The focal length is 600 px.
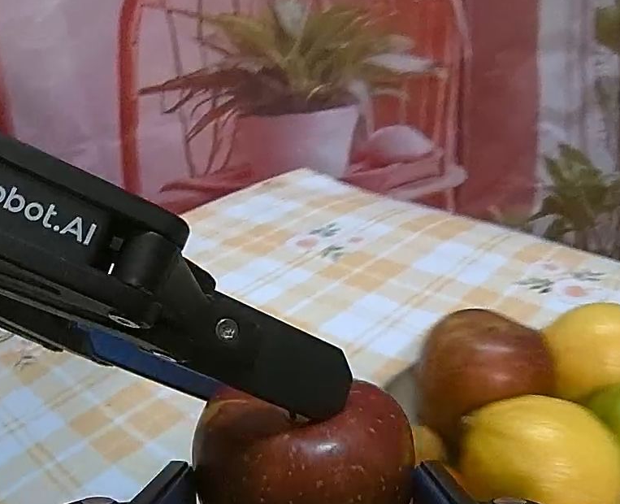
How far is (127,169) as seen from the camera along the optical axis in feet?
2.195

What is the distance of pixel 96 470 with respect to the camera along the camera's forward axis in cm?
26.9

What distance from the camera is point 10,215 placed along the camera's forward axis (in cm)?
8.6

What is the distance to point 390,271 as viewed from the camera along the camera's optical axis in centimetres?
43.7

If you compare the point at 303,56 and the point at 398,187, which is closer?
the point at 303,56

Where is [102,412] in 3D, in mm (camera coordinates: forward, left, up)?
(311, 114, -86)

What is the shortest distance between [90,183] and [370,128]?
64.8 centimetres

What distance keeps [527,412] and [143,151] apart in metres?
0.566

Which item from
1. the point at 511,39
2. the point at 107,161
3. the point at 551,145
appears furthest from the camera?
the point at 551,145

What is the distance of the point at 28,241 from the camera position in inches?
3.42

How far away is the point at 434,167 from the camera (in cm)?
75.9

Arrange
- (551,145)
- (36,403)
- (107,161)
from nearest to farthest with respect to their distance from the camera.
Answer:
(36,403) → (107,161) → (551,145)

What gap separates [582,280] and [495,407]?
9.66 inches

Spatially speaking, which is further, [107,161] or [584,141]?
[584,141]

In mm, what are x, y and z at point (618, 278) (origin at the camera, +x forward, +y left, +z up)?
(406, -227, -14)

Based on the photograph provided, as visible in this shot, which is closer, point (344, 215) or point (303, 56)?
point (344, 215)

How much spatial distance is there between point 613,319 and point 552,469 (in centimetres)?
10.4

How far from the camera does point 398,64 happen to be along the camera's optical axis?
694mm

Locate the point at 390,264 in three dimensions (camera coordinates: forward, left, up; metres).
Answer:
(0.448, -0.059, -0.009)

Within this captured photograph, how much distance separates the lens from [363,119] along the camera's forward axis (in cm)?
70.8

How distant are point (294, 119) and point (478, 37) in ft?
0.828

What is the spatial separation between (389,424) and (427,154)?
0.647 m

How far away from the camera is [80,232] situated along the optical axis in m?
0.091
